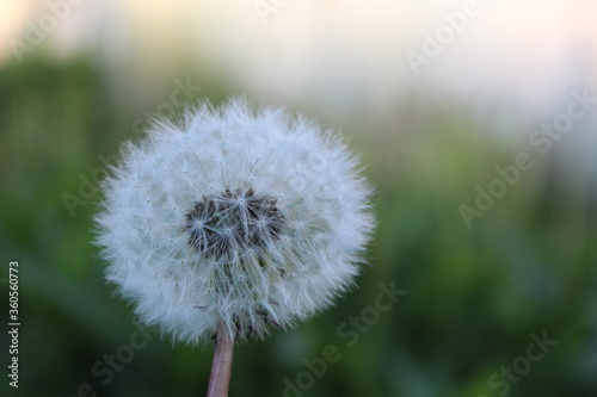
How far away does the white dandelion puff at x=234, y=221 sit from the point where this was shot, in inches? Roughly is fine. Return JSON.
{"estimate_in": 6}
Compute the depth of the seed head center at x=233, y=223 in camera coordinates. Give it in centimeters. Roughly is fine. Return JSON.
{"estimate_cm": 16}
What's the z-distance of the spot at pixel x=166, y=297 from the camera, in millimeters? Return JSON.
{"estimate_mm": 167}
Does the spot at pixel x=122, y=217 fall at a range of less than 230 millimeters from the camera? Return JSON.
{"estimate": true}
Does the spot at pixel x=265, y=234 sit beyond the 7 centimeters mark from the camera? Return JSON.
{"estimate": true}
